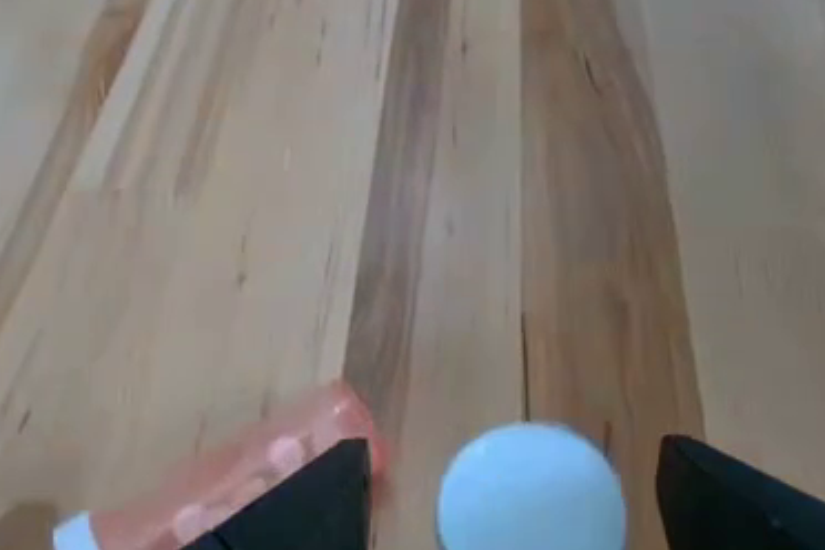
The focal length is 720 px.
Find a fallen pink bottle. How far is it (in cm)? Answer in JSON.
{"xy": [214, 495], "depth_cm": 15.6}
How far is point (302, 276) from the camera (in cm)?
19.3
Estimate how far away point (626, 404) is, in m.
0.175
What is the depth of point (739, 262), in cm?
19.9
